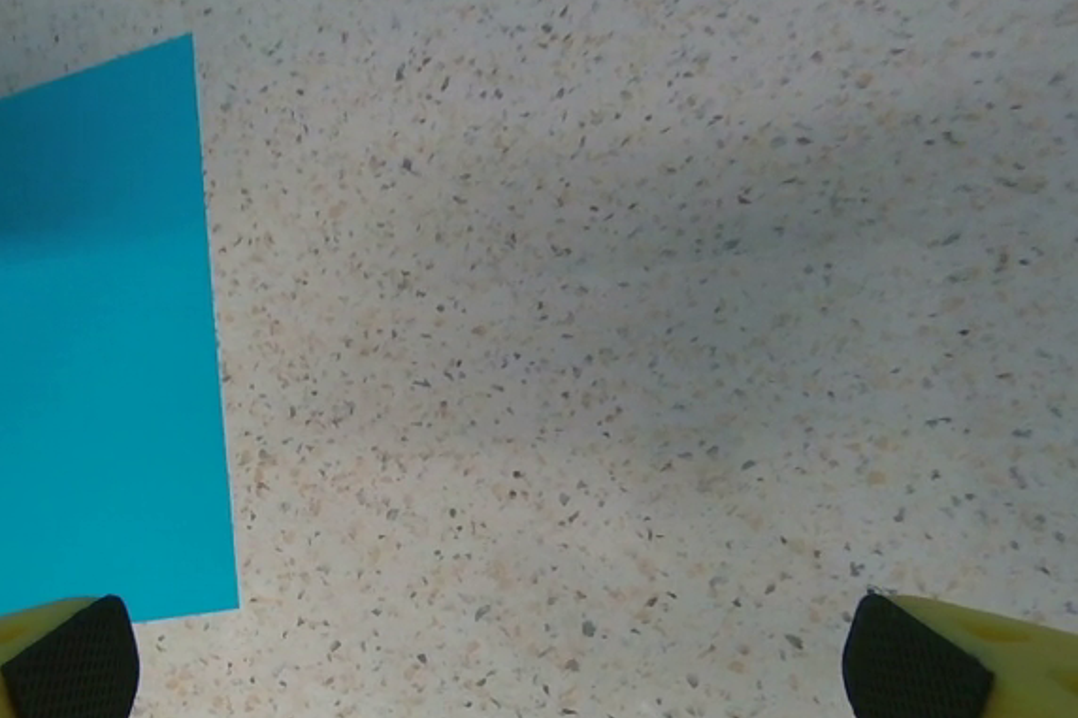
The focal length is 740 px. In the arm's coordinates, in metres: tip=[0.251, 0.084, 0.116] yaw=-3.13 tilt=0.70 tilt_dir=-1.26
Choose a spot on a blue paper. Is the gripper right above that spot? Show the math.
Blue paper: pixel (49, 464)
Where the gripper would land: (589, 570)
Gap right in the image ~ -0.178 m
Gap up in the image ~ 0.033 m
Image right, in the arm's axes = (cos(yaw), sin(yaw)) = (cos(-3.13), sin(-3.13)) = (-1.000, -0.012)
Image up, in the arm's axes = (-sin(yaw), cos(yaw)) = (0.012, -1.000)
Move = gap right * image right + gap up * image up = -0.178 * (-1.000, -0.012) + 0.033 * (0.012, -1.000) = (0.178, -0.031) m
Target = tip + move = (0.251, 0.084) + (0.178, -0.031) = (0.429, 0.053) m
Distance to move = sqrt(0.178**2 + (-0.031)**2) = 0.181 m
Lined up (within 0.02 m)? 0.181 >= 0.02, so no
